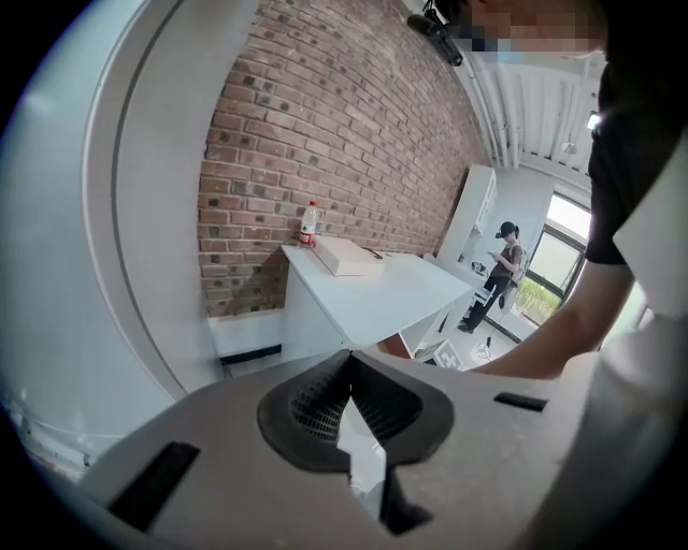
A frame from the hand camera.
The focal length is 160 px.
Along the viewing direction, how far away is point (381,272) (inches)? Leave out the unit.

29.2

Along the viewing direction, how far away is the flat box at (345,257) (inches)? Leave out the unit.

25.4

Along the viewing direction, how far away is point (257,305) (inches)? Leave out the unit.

32.0

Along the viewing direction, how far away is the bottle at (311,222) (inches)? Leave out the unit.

27.8

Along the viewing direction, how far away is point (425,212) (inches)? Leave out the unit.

53.4

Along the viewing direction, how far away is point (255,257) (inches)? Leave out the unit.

27.3

